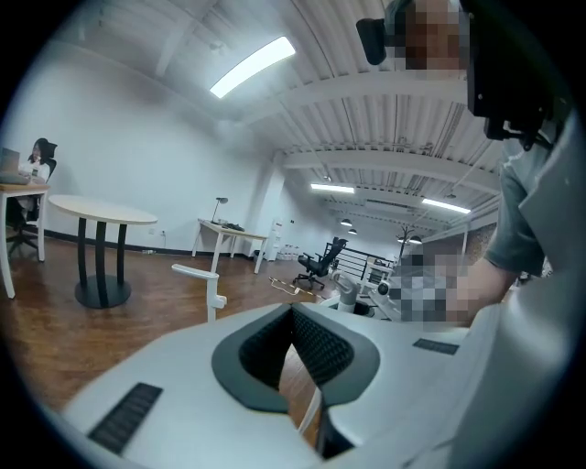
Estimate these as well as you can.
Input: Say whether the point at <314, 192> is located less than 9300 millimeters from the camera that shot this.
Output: Yes
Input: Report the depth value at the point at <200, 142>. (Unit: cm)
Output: 231.3 centimeters
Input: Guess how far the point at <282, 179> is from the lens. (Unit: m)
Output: 4.533 meters
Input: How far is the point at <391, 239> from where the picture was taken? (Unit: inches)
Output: 214.6 inches
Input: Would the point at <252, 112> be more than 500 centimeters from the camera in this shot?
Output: No
